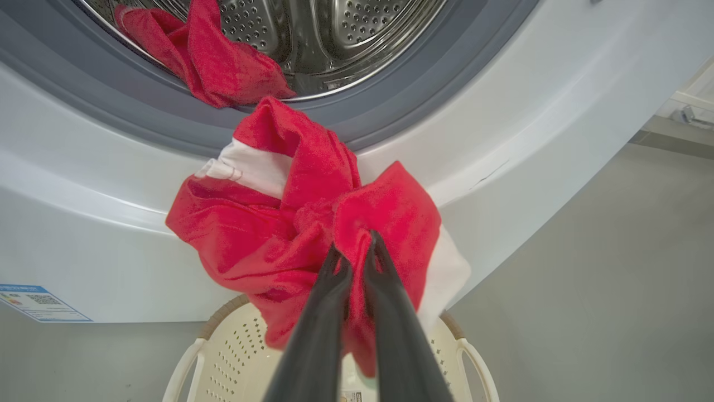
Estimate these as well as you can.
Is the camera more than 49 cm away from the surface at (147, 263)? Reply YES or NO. NO
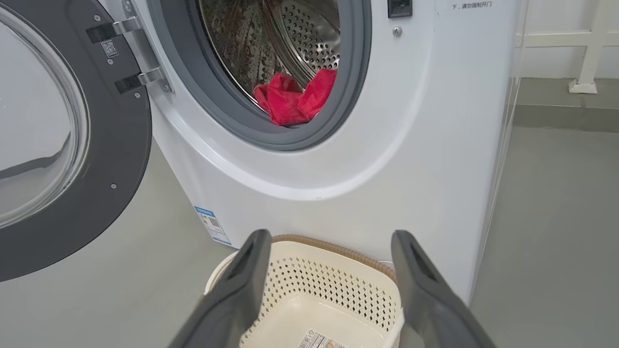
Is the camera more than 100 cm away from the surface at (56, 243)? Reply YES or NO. NO
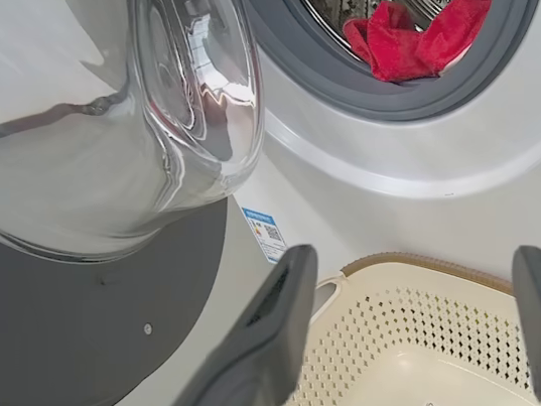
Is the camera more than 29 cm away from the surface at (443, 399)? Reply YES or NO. YES
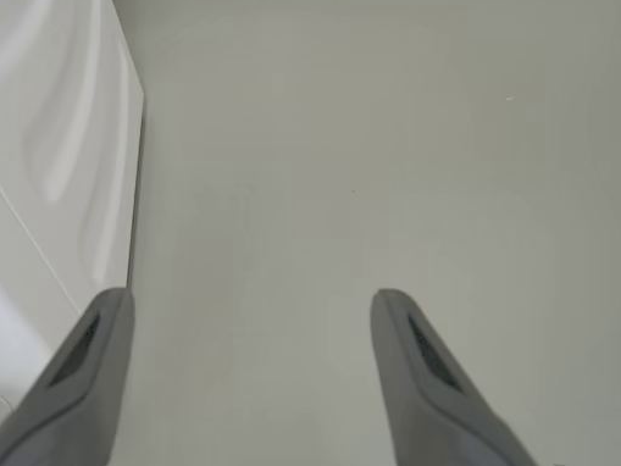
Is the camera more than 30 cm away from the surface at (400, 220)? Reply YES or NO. YES
